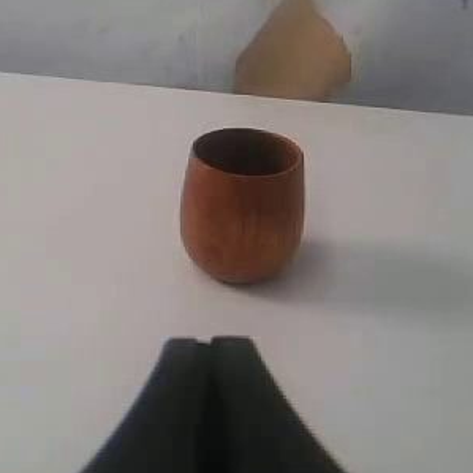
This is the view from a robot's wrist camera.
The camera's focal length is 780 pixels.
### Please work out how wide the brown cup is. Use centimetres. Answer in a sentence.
The physical width of the brown cup comes out to 6.9 centimetres.

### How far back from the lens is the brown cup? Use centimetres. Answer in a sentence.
By my estimate, the brown cup is 42.2 centimetres from the camera.

